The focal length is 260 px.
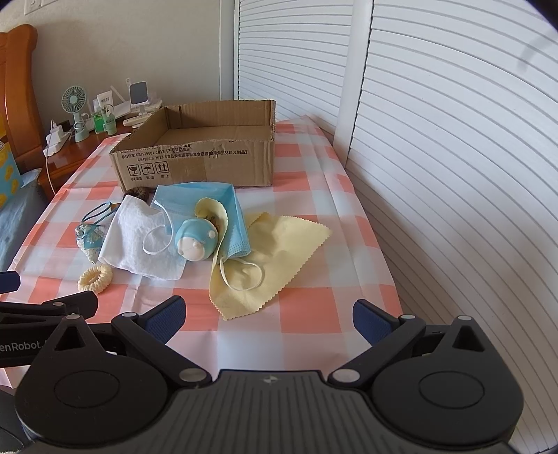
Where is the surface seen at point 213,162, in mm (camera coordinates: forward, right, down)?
(349, -78, -109)

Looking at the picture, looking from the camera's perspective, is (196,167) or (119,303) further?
(196,167)

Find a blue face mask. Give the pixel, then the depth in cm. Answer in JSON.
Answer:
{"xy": [217, 196], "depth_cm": 29.1}

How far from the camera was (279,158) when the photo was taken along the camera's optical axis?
1.485ft

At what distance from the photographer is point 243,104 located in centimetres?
51.2

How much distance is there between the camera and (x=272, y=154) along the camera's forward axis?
34.5 cm

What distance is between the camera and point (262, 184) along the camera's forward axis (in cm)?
37.9

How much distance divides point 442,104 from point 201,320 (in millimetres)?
407

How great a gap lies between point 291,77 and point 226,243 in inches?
23.72

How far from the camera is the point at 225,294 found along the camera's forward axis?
0.828ft

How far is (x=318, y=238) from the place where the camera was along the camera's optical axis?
26.0 centimetres

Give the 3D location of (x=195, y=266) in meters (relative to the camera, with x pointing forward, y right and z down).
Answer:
(0.280, -0.082, 0.029)

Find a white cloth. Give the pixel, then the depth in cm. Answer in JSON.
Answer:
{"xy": [136, 240], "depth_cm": 27.2}

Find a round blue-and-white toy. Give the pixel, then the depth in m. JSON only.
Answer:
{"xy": [195, 240], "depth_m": 0.260}

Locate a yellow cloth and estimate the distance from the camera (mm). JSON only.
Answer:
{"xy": [275, 258], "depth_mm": 279}

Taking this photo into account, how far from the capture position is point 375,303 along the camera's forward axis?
0.813 feet

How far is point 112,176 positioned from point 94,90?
73.9 cm

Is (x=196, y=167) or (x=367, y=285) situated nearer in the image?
(x=367, y=285)

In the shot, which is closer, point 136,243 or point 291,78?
point 136,243

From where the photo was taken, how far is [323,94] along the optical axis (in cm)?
55.1

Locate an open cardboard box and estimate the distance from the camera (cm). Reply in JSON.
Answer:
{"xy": [195, 167], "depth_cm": 35.4}

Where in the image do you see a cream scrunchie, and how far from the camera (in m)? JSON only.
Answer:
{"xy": [95, 277], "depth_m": 0.256}

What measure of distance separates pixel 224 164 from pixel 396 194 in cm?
29.7
